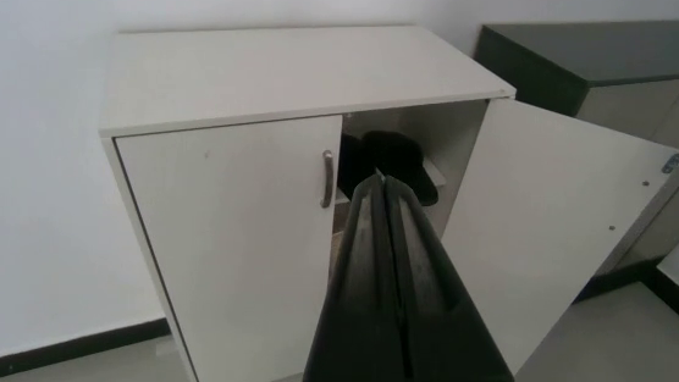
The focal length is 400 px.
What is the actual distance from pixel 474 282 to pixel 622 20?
29.02 inches

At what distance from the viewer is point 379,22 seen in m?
0.751

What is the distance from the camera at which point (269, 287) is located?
64.2cm

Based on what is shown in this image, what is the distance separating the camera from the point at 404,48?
661 mm

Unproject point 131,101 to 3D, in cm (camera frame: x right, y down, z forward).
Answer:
(-22.5, -9.6, 44.0)

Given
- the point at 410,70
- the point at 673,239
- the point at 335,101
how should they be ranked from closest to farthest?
1. the point at 335,101
2. the point at 410,70
3. the point at 673,239

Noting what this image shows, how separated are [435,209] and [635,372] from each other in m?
0.971

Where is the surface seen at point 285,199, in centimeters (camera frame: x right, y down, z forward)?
(-7.3, 1.2, 53.9)

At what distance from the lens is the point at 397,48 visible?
658mm

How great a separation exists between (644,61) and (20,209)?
1.177 metres

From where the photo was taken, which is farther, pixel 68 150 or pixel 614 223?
pixel 68 150

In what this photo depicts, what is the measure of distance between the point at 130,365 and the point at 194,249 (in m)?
0.696

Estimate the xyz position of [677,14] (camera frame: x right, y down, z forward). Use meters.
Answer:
(0.841, -0.441, 0.983)

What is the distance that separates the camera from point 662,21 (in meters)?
0.980

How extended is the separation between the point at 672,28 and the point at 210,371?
4.154ft

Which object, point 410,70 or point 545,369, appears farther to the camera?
point 545,369

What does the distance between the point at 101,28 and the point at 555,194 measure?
73.7 centimetres

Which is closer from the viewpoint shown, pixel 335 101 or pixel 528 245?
pixel 335 101

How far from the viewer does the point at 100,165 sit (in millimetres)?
732

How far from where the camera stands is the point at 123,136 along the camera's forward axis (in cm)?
40.6

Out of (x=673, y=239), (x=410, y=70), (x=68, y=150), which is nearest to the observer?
(x=410, y=70)

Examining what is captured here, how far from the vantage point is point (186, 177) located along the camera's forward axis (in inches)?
18.07

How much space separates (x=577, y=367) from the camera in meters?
1.159
